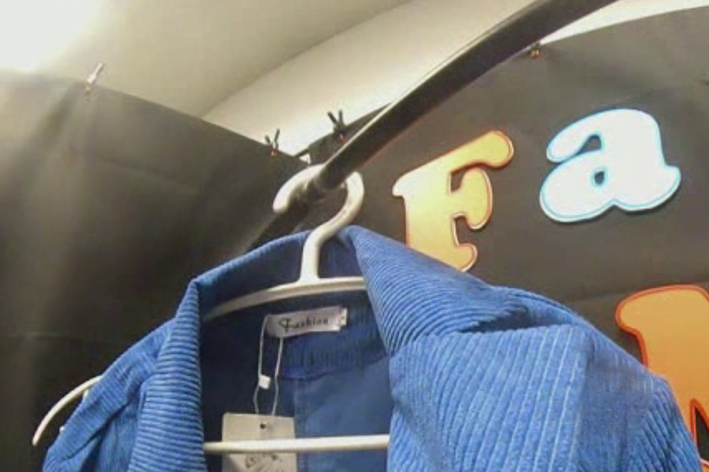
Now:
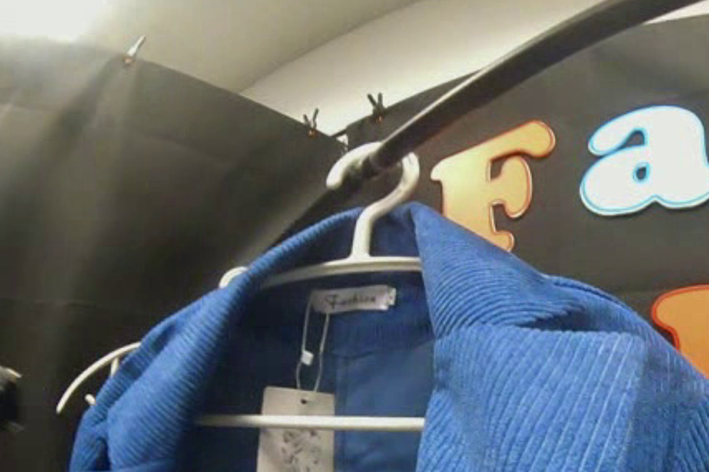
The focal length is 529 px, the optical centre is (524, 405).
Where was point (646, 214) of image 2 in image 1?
[606, 218]
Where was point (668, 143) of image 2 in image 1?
[625, 146]
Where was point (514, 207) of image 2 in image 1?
[475, 219]
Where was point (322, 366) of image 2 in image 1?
[278, 390]
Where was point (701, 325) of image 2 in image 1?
[665, 326]
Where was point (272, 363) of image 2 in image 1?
[229, 390]
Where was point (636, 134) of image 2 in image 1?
[593, 139]
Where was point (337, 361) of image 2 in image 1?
[293, 384]
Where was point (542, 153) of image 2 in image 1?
[501, 163]
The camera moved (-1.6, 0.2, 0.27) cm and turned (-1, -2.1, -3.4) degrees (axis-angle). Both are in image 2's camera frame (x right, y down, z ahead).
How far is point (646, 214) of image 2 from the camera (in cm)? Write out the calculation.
Same point in image 1: (606, 218)
Lens distortion: too large to triangulate
Depth ~ 79.4 cm
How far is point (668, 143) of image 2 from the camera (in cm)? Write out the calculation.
Same point in image 1: (625, 146)
Lens distortion: too large to triangulate
Depth ~ 78.8 cm
